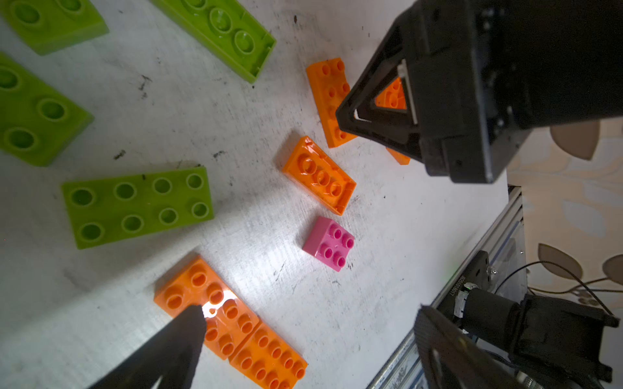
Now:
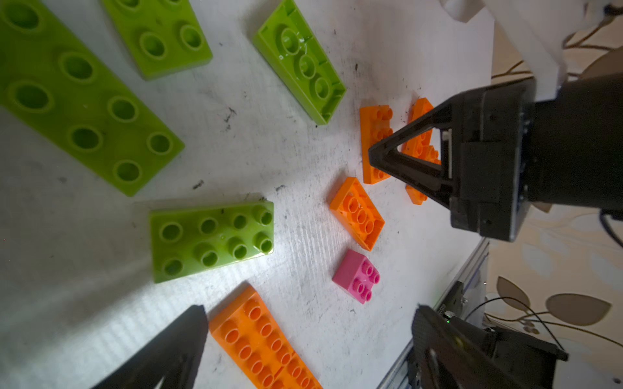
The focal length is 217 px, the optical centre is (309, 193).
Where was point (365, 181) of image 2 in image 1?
[329, 143]
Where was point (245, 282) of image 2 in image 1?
[193, 251]
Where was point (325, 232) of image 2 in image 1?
[285, 198]
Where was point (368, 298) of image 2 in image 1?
[341, 263]
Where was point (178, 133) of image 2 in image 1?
[87, 105]
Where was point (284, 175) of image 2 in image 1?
[221, 140]
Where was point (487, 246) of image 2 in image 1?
[519, 210]
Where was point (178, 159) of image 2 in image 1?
[92, 131]
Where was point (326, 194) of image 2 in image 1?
[278, 159]
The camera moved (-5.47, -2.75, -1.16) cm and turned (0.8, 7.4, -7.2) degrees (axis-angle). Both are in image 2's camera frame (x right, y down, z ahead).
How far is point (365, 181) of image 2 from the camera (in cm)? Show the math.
In image 1: (329, 143)
Lens distortion: small
With the camera's turn undone = (329, 143) rotated by (-0.8, -7.4, 7.2) degrees = (307, 148)
Shift in x = 307 − 365 = -58 px
Pixels from centre = 307 − 309 = -2 px
Depth = (focal length × move right − pixels from centre × move ahead) ÷ shift = (217 × (-5.47) − (-2) × (-1.16)) ÷ (-58) = (-1186.99 − 2.32) ÷ (-58) = -1189.31 ÷ (-58) = 20.5 cm
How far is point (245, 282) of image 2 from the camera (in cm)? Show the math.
In image 1: (193, 251)
Lens distortion: small
With the camera's turn undone = (193, 251) rotated by (-0.8, -7.4, 7.2) degrees = (146, 241)
Shift in x = 146 − 245 = -99 px
Pixels from centre = 146 − 309 = -163 px
Depth = (focal length × move right − pixels from centre × move ahead) ÷ shift = (217 × (-5.47) − (-163) × (-1.16)) ÷ (-99) = (-1186.99 − 189.08) ÷ (-99) = -1376.07 ÷ (-99) = 13.9 cm
